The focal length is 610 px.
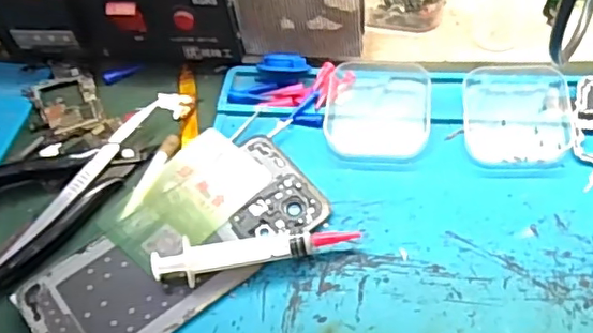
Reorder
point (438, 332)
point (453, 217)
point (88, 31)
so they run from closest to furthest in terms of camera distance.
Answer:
point (438, 332)
point (453, 217)
point (88, 31)

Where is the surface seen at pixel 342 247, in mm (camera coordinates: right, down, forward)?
(26, 45, 329)

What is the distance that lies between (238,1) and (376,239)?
0.17 metres

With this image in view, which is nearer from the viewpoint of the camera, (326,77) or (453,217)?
(453,217)

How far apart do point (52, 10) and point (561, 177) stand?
323 mm

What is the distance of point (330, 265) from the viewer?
324 mm

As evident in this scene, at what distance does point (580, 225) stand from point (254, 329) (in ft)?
0.60

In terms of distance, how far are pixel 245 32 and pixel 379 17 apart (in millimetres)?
101

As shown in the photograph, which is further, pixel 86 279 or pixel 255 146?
pixel 255 146

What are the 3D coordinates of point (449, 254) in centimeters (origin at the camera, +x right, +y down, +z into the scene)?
(8.2, 4.7, 31.7)

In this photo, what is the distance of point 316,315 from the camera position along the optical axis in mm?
308

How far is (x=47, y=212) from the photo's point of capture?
365mm

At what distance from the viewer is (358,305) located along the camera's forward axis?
1.008 feet

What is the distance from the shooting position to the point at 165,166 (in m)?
0.37

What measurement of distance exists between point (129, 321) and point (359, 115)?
17.6 cm

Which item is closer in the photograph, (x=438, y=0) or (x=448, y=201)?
(x=448, y=201)

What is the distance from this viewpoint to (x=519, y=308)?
292 mm

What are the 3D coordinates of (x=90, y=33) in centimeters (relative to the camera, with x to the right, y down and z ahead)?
(-12.9, -8.4, 41.3)

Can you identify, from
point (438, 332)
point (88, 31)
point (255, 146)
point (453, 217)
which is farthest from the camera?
point (88, 31)

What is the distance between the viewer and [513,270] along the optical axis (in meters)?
0.31

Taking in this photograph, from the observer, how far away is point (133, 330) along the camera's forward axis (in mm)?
314

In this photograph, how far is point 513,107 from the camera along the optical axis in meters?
0.36

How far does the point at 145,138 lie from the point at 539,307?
0.830 ft
